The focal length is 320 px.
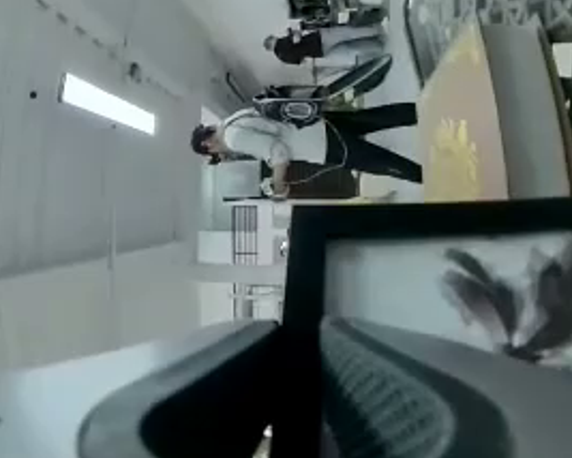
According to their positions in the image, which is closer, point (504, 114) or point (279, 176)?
point (504, 114)

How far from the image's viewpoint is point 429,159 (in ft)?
0.837

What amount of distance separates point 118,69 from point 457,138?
350.1 cm

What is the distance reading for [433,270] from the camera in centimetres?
11.7

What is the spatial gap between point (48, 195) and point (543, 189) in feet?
9.259

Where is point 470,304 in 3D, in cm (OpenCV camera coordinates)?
(6.9, 3.1, 11.4)

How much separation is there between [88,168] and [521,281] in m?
3.125

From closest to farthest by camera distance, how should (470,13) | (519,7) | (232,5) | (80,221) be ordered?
1. (519,7)
2. (470,13)
3. (80,221)
4. (232,5)

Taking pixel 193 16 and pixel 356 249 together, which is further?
pixel 193 16

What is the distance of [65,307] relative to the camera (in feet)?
7.460

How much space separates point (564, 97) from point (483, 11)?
0.458ft

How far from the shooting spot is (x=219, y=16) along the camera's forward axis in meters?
3.916

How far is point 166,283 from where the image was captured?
401.5 centimetres

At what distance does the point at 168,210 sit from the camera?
13.346 ft

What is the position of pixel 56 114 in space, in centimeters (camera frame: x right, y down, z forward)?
(-182.1, -81.9, 212.5)

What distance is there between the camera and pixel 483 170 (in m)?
0.160

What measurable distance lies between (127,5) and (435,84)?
3.743 m

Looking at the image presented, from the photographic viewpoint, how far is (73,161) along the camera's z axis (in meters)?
2.396

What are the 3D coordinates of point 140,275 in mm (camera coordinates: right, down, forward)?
(-1588, 542, 3442)

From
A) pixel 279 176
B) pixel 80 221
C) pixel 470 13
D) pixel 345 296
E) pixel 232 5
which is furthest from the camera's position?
pixel 232 5

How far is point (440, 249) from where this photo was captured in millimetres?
117

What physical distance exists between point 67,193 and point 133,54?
1498mm
